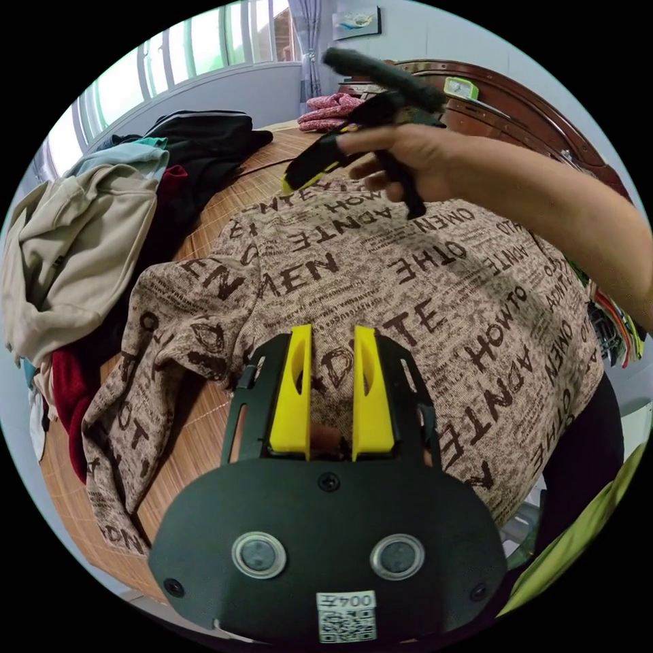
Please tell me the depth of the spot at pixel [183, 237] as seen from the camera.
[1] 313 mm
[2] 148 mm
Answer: 1
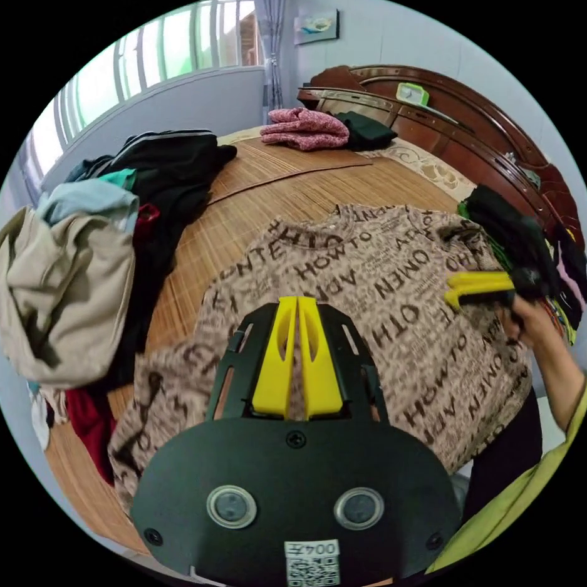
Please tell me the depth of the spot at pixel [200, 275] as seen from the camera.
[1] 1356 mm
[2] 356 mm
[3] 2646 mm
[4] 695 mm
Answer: 2
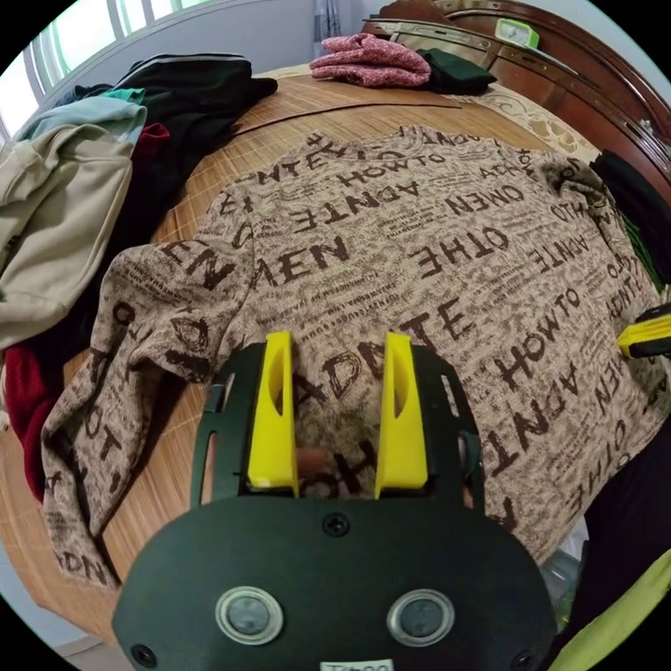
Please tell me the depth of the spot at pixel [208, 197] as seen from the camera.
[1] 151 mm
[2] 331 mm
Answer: 2
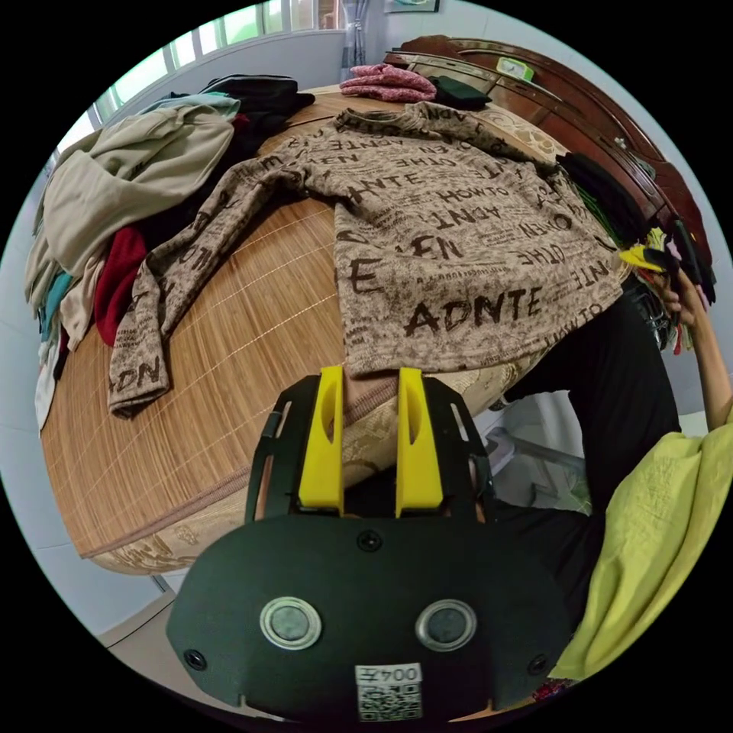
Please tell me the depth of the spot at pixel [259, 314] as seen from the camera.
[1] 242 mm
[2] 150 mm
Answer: 1
